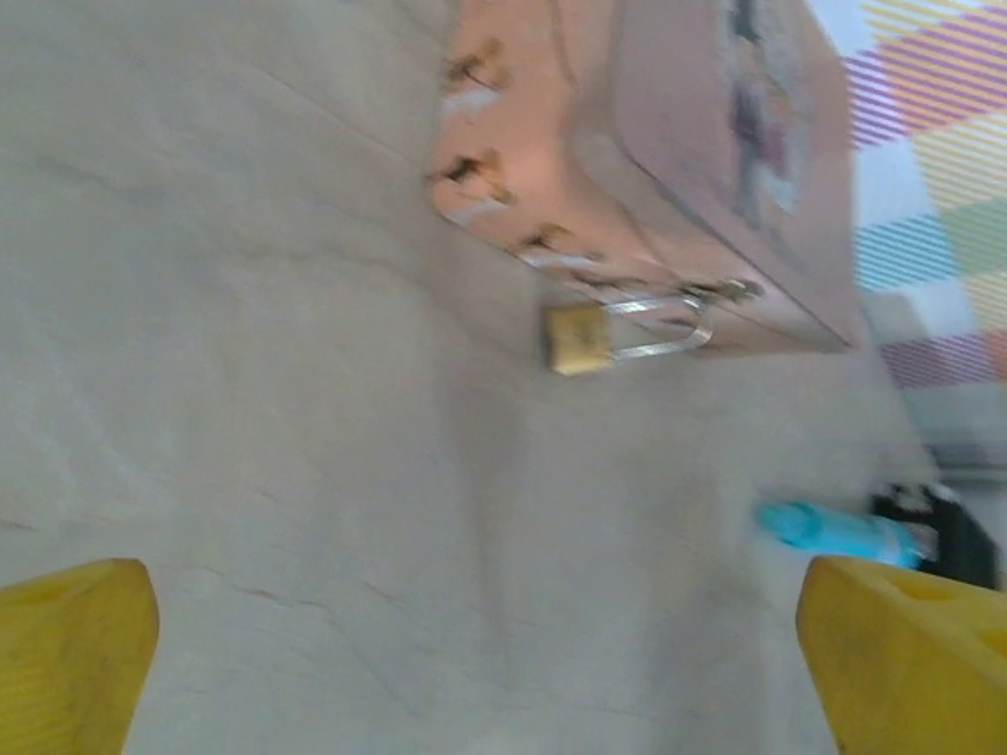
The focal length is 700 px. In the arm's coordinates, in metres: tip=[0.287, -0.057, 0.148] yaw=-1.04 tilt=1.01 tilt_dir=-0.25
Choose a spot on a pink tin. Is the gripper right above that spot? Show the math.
Pink tin: pixel (692, 120)
Going straight down, the gripper lands at: (100, 534)
Gap right in the picture: about 0.156 m
Gap up in the picture: about 0.141 m
Picture right, in the arm's axes = (cos(yaw), sin(yaw)) = (cos(-1.04), sin(-1.04)) = (0.506, -0.862)
Picture up, in the arm's axes = (-sin(yaw), cos(yaw)) = (0.862, 0.506)
Move = gap right * picture right + gap up * picture up = 0.156 * (0.506, -0.862) + 0.141 * (0.862, 0.506) = (0.200, -0.063) m
Goal = tip + move = (0.287, -0.057) + (0.200, -0.063) = (0.487, -0.120) m
Length of the move = sqrt(0.200^2 + (-0.063)^2) = 0.210 m
Lined up (within 0.02 m)? 0.210 >= 0.02, so no
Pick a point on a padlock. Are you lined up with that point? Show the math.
Padlock: pixel (581, 339)
Going straight down, the gripper lands at: (100, 534)
Gap right in the picture: about 0.182 m
Gap up in the picture: about 0.071 m
Picture right, in the arm's axes = (cos(yaw), sin(yaw)) = (cos(-1.04), sin(-1.04)) = (0.506, -0.862)
Picture up, in the arm's axes = (-sin(yaw), cos(yaw)) = (0.862, 0.506)
Move = gap right * picture right + gap up * picture up = 0.182 * (0.506, -0.862) + 0.071 * (0.862, 0.506) = (0.153, -0.121) m
Goal = tip + move = (0.287, -0.057) + (0.153, -0.121) = (0.440, -0.178) m
Length of the move = sqrt(0.153^2 + (-0.121)^2) = 0.195 m
Lined up (within 0.02 m)? 0.195 >= 0.02, so no
